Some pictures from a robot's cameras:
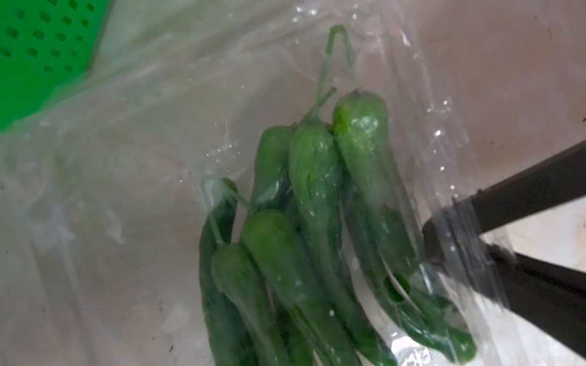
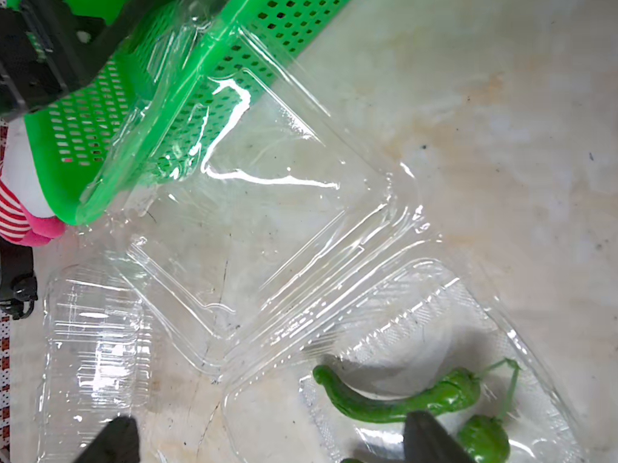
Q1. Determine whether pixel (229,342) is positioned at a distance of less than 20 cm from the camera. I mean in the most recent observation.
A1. No.

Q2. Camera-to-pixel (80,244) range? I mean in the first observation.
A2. 20.8 cm.

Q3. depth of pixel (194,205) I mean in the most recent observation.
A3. 34.1 cm.

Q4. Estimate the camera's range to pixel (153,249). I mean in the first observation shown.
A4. 20.1 cm.

